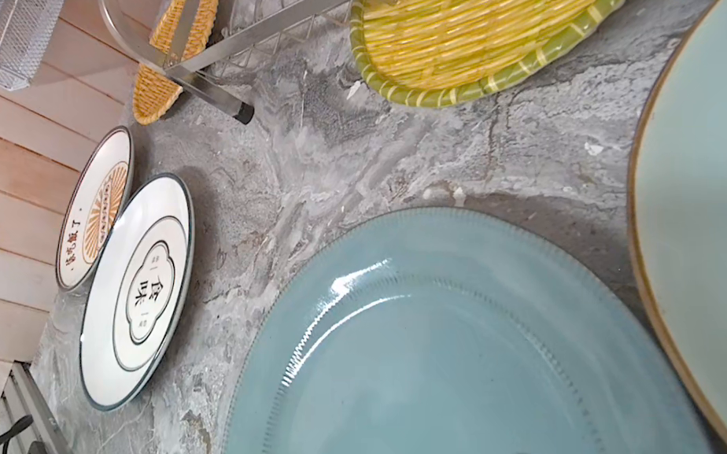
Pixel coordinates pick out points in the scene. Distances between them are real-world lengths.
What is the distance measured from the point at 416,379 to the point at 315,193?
138 mm

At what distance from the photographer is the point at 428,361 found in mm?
244

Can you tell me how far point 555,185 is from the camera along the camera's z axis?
0.241 metres

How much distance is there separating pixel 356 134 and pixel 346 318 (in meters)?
0.113

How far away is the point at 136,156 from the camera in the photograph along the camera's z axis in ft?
1.957

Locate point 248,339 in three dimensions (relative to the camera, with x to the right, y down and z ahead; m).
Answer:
(-0.078, 0.069, 0.344)

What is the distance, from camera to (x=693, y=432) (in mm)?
170

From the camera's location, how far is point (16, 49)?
55.8 centimetres

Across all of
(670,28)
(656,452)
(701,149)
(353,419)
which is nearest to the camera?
(656,452)

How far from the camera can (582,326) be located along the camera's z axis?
0.651ft

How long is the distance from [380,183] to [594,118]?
0.358 feet

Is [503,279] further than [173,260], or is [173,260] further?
[173,260]

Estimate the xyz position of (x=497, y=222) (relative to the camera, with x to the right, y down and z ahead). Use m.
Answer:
(0.049, -0.003, 0.227)

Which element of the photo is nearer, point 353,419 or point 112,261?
point 353,419

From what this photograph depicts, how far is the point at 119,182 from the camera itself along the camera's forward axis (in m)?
0.596

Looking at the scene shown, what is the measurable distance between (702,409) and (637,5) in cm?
14.9

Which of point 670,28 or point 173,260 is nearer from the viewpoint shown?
point 670,28

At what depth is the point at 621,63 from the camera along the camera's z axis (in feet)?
0.782

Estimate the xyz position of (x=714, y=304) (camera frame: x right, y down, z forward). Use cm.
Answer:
(10.3, 2.1, 19.2)

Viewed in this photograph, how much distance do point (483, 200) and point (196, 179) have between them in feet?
0.961

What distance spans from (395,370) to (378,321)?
0.023m

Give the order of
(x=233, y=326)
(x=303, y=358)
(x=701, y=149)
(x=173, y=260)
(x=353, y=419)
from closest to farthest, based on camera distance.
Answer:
1. (x=701, y=149)
2. (x=353, y=419)
3. (x=303, y=358)
4. (x=233, y=326)
5. (x=173, y=260)

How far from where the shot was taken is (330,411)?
0.271 m
